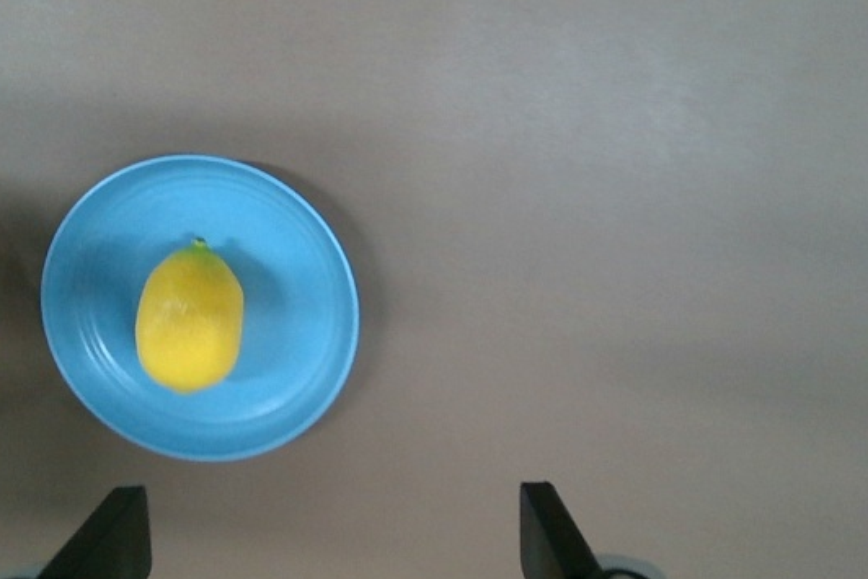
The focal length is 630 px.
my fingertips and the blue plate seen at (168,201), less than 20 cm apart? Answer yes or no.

no

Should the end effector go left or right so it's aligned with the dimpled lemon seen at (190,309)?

left

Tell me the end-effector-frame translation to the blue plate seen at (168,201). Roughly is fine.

left: 5 in; up: 3 in; forward: 9 in

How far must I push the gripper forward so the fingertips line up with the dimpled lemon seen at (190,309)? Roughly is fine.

8 in

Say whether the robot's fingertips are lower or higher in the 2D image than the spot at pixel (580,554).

higher

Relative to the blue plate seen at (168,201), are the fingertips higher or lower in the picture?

lower

